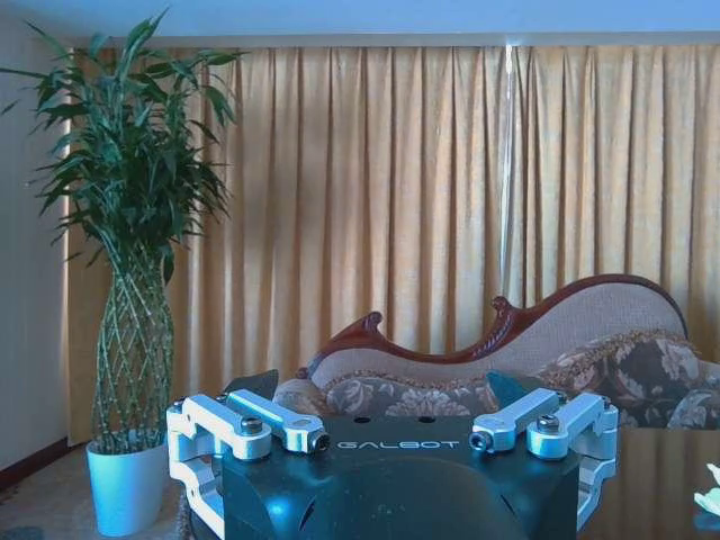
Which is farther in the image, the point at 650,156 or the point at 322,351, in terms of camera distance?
the point at 650,156

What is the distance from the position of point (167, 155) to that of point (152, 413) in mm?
1098

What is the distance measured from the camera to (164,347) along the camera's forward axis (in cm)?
193.9

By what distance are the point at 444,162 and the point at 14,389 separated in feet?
8.43

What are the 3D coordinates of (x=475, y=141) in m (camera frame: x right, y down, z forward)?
(0.638, -0.766, 2.502)

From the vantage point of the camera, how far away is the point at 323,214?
8.399 ft

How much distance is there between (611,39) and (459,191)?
3.823 feet

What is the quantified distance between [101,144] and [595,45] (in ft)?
8.57

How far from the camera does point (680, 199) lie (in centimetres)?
249.3

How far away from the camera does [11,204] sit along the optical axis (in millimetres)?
2210

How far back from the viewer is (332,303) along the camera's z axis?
257.4 cm

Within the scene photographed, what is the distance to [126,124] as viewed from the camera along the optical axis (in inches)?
71.21

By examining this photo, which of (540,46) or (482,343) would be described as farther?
(540,46)

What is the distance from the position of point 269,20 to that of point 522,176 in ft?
5.15

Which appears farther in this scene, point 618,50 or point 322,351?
point 618,50

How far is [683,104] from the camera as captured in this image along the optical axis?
2.50m

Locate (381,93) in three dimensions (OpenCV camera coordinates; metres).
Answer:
(0.112, -1.046, 2.533)

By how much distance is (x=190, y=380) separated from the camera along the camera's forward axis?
256.5cm

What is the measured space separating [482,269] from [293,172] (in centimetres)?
121.0

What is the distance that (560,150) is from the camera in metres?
2.52

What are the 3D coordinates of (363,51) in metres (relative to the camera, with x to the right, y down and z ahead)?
(0.009, -1.294, 2.533)
